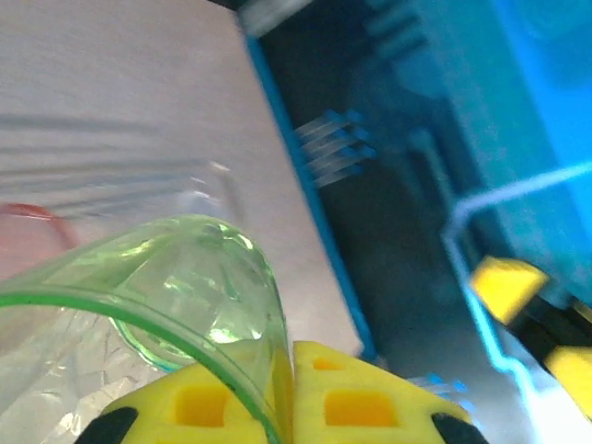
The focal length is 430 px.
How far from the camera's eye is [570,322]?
36.4 cm

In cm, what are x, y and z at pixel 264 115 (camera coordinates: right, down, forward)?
(-5.9, -20.0, 79.6)

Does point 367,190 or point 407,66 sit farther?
point 367,190

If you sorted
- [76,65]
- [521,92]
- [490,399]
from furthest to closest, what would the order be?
1. [490,399]
2. [521,92]
3. [76,65]

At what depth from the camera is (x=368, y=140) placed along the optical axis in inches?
31.71

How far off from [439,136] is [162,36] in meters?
0.482

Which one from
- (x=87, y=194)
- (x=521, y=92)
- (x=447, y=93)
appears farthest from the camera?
(x=447, y=93)

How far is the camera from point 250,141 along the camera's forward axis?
727 mm

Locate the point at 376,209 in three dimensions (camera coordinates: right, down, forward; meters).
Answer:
(0.152, -0.023, 0.821)

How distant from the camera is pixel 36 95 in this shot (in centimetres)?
42.4

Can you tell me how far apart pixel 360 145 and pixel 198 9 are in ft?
1.248

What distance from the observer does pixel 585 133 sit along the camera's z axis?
2.111ft

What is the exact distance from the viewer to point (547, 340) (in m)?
0.370

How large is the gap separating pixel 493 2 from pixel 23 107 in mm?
682

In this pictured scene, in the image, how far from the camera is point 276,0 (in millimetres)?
813

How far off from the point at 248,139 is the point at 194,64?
0.150 meters

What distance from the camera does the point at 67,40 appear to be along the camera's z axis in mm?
477

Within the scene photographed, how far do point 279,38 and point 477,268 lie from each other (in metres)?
0.582

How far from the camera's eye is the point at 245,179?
0.681 meters

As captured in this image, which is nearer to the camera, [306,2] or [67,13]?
[67,13]

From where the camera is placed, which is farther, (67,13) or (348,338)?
(348,338)

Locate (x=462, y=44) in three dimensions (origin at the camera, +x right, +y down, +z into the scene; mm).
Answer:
(274, -293, 703)

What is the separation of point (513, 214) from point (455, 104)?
0.205 metres
